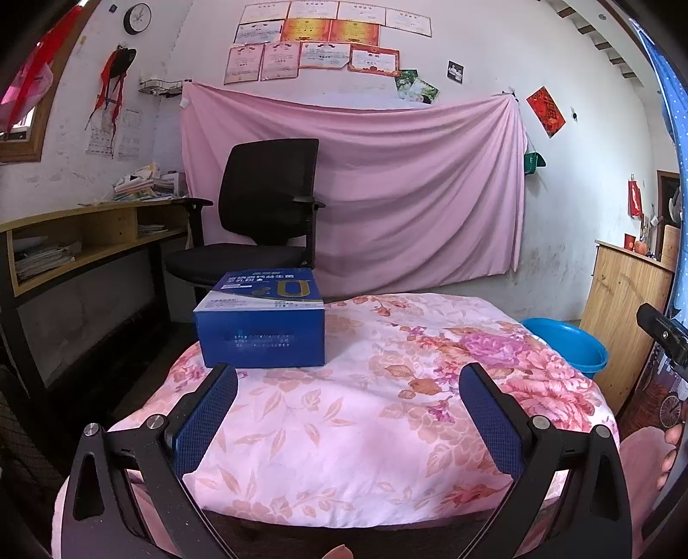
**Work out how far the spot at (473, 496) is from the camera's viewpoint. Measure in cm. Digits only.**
14.5

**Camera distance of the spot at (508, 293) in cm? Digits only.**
150.1

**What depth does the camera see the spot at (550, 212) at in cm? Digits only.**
134.6

